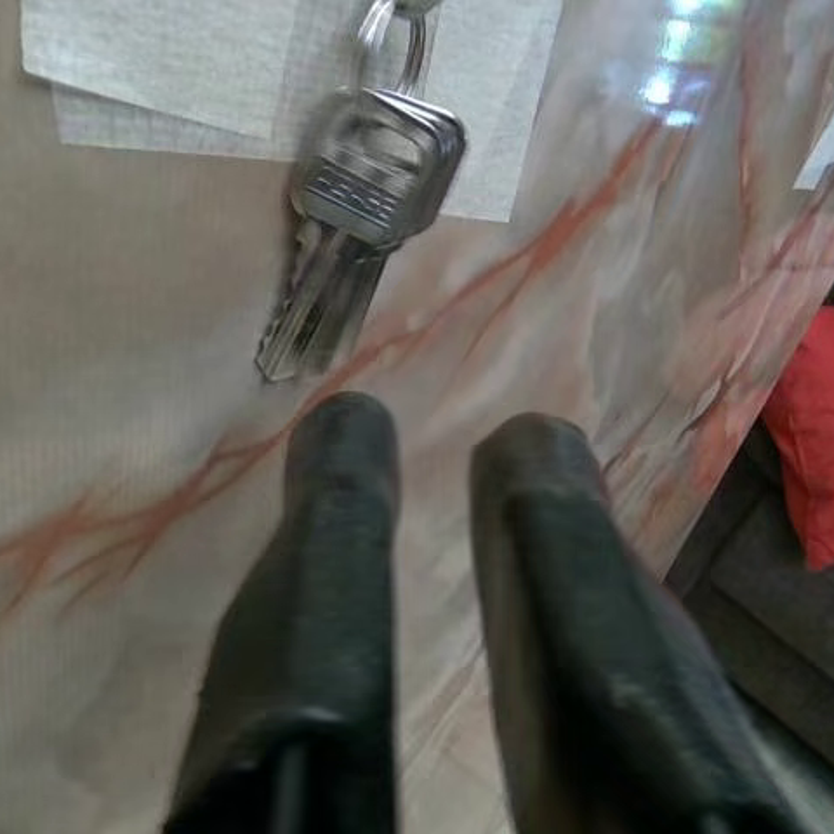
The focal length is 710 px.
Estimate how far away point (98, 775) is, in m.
0.166
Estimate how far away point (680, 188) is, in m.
0.226
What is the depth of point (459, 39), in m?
0.128
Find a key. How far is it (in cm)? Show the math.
Position in the image: (374, 174)
Endpoints: (282, 380), (408, 97)
Apparent size = √((408 - 282)² + (380 - 97)²) = 310 px
Real size ≈ 5.7 cm
Depth = focal length · real size / apparent size = 710 · 5.7 / 310 = 13.1 cm
